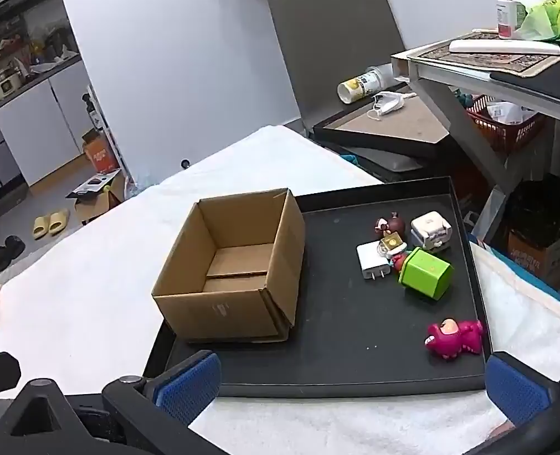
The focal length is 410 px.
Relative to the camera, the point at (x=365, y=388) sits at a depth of 37.7 centimeters.
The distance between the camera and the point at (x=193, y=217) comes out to 58.6 centimeters.
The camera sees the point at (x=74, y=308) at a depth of 66.8 centimeters.
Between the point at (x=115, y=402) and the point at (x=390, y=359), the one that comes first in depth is the point at (x=115, y=402).
